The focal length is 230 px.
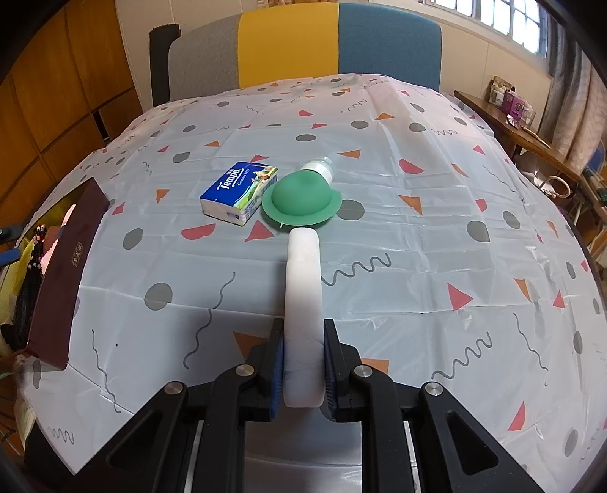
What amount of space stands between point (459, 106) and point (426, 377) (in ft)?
2.74

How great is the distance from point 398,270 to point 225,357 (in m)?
0.15

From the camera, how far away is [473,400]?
0.374ft

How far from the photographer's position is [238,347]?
153 mm

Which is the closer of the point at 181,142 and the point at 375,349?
the point at 375,349

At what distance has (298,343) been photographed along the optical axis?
3.95 inches

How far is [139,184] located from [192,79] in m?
0.81

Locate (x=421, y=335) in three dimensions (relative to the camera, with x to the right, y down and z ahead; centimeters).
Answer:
(8.8, 5.2, 15.0)

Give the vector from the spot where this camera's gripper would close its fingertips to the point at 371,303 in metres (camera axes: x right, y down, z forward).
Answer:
(0.051, -0.007, 0.039)

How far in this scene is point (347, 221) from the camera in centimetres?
21.8

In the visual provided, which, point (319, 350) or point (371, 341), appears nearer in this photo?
point (319, 350)

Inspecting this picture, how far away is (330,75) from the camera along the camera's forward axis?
57.6 centimetres

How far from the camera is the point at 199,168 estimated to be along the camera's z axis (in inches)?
11.38

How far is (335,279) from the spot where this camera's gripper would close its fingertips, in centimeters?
6.4

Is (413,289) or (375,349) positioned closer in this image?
(375,349)

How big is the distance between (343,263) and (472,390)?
150 mm

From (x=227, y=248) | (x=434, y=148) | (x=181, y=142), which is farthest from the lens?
(x=181, y=142)

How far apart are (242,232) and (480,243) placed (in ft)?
0.79

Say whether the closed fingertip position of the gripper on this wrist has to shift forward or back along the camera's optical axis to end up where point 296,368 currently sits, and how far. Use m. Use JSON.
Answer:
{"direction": "back", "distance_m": 0.031}

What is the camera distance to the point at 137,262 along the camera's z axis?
198 mm

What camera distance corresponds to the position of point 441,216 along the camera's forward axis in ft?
0.69

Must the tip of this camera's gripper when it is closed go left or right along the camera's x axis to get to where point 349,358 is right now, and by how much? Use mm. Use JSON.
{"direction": "right", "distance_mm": 18}

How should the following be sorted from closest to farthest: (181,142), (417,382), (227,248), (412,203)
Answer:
(417,382), (227,248), (412,203), (181,142)

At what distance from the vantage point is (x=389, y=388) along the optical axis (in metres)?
0.07

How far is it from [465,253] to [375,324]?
0.389 ft

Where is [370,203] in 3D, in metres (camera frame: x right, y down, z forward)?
(0.072, -0.064, 0.231)

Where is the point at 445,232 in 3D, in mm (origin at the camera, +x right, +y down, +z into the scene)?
(143, -32, 199)
